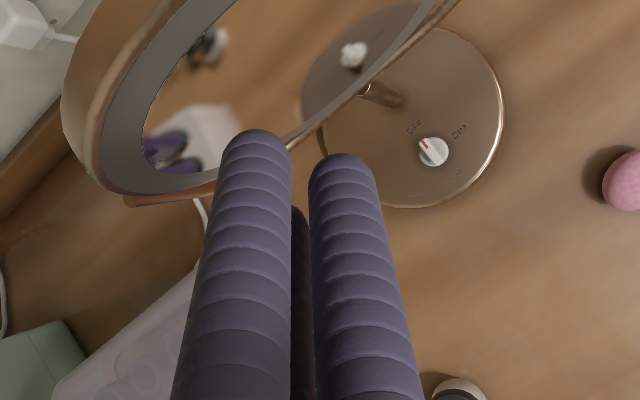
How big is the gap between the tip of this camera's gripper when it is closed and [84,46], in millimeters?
74

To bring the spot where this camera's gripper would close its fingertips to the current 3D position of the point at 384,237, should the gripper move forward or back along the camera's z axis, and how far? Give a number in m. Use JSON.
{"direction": "back", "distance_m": 0.032}

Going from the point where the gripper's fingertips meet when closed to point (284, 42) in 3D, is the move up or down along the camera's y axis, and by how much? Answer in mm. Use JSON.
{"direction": "up", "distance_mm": 53}

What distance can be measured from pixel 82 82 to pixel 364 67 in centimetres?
16.3

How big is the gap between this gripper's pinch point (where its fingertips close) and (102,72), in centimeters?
6.4

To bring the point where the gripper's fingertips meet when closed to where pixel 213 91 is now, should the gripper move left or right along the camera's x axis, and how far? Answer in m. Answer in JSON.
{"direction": "left", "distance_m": 0.032}

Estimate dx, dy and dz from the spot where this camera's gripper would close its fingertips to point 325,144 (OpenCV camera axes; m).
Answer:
(0.012, -0.043, 0.330)

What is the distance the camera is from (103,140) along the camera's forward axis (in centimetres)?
17.8

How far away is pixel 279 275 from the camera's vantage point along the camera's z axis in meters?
0.09

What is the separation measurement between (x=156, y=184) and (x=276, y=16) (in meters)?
0.10

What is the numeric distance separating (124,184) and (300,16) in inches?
3.94

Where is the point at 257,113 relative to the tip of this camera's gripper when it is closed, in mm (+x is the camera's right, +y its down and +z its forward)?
(-22, -34, 104)

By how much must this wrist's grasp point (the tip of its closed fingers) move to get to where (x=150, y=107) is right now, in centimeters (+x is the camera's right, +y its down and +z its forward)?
(-5.0, -2.5, 3.7)

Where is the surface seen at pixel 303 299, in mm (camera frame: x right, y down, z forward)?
(-4, 21, 114)

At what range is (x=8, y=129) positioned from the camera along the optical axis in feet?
1.69

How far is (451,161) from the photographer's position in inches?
17.06

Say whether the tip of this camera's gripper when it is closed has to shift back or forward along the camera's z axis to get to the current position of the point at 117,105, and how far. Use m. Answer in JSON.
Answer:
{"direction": "forward", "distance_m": 0.025}

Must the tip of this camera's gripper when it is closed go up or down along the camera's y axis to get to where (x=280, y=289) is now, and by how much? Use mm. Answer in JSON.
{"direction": "down", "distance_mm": 21}

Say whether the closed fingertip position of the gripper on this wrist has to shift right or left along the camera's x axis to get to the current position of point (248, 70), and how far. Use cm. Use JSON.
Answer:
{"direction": "left", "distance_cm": 2.0}

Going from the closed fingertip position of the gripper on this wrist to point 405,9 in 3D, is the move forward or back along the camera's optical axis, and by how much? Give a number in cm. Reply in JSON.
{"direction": "forward", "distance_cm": 10.9}
